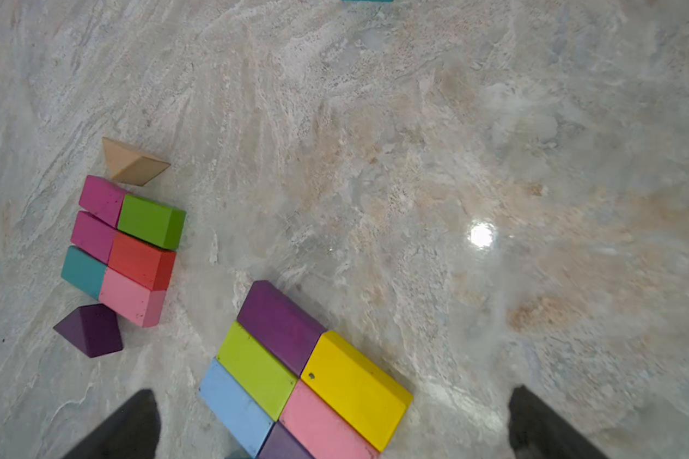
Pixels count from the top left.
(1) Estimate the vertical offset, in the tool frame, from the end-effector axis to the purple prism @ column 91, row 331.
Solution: down: 13.7cm
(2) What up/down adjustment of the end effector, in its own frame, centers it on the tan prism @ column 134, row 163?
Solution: down: 2.0cm
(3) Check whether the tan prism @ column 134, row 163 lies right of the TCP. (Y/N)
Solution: N
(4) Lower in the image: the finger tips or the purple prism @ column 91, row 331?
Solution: the finger tips
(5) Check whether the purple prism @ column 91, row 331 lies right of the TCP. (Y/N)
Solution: N
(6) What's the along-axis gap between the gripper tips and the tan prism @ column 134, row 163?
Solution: 21.5cm
